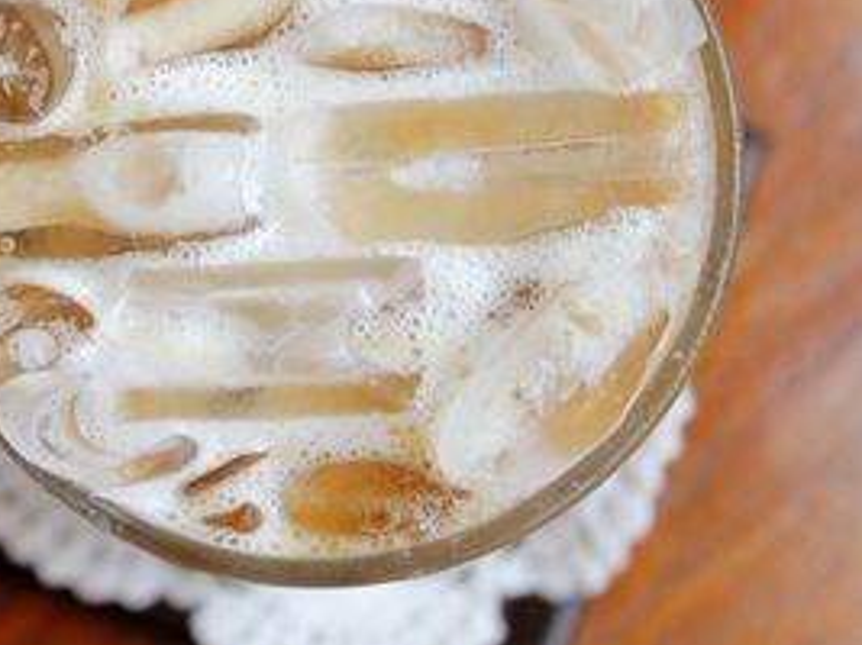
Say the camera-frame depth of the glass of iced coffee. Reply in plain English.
I'd say 31.5 centimeters.
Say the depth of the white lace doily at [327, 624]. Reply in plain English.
I'd say 36.6 centimeters.
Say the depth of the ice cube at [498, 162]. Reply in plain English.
I'd say 31.2 centimeters.
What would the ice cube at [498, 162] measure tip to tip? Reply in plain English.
That's around 3.7 centimeters.
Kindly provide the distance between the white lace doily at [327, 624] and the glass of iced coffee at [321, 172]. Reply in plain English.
7.5 centimeters
